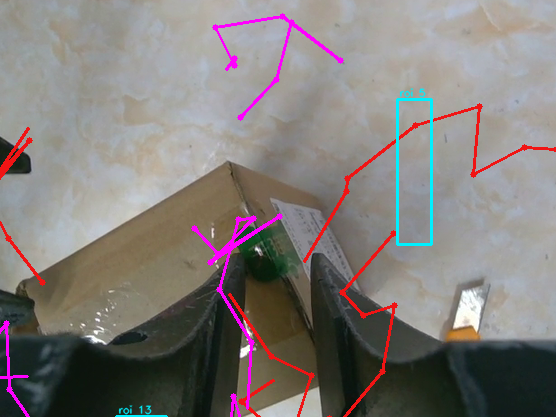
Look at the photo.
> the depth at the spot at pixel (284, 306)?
15 centimetres
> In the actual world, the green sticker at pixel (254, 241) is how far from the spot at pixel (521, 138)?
24 centimetres
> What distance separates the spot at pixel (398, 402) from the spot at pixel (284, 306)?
10 centimetres
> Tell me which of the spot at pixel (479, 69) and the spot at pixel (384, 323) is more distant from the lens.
the spot at pixel (479, 69)
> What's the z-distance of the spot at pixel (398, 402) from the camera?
5 centimetres
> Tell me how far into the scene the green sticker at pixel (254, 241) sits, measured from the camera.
15 centimetres
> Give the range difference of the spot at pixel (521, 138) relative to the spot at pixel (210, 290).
18 centimetres
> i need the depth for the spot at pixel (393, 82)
31 centimetres
